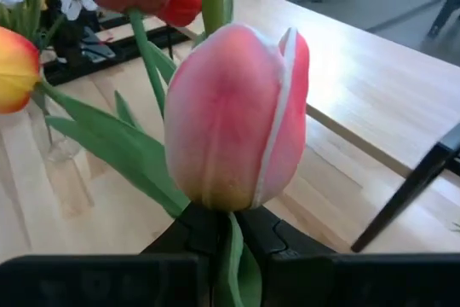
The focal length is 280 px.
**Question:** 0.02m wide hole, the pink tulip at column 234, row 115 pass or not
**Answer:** No.

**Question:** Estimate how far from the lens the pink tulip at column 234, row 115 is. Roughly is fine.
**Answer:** The camera is 8cm from the pink tulip at column 234, row 115.

